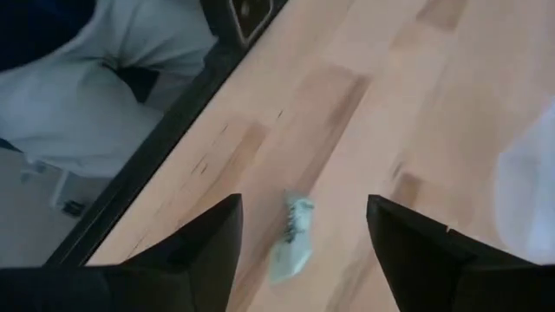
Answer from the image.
[request] How much more must the gripper move forward for its fingers to be level with the sachet seen at 293,238 in inches? Roughly is fine.
[reply] 1
[request] Per the end effector's camera, does it need to go up or down to point at the sachet seen at 293,238?
[reply] down
[request] Estimate the distance between the camera and the black frame rail seen at 165,148. (Unit: inches) Roughly is fine.
[reply] 7
[request] do i go right to grab the black frame rail seen at 165,148? True or false?
[reply] False.
